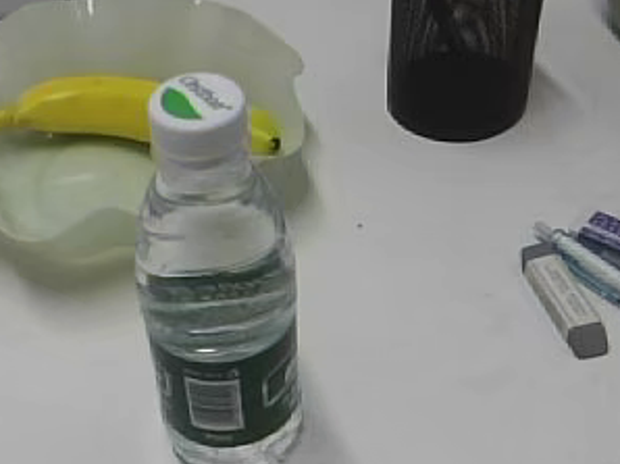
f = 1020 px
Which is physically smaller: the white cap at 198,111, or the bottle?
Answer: white cap
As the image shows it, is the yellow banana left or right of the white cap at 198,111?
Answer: left
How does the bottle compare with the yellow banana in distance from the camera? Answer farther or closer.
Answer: closer
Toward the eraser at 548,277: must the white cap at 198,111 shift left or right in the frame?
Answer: right
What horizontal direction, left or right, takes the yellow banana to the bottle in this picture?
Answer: right
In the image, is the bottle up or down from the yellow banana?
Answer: down
